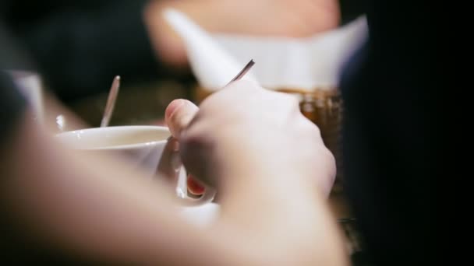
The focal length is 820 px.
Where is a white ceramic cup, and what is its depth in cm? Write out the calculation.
Location: (139, 153)
Endpoints: (59, 133), (215, 192)
Size in pixels = √((215 - 59)² + (192 - 133)²) = 167 px
Physical size ≈ 11.6 cm
Depth = focal length × physical size / size in pixels = 820 × 11.6 / 167 = 57.0 cm
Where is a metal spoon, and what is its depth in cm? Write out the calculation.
Location: (111, 102)
Endpoints: (102, 127), (118, 75)
Size in pixels = √((118 - 102)² + (127 - 75)²) = 54 px
Physical size ≈ 4.7 cm
Depth = focal length × physical size / size in pixels = 820 × 4.7 / 54 = 71.4 cm
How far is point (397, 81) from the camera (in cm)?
63.5
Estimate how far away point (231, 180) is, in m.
0.462
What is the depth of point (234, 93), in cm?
50.5
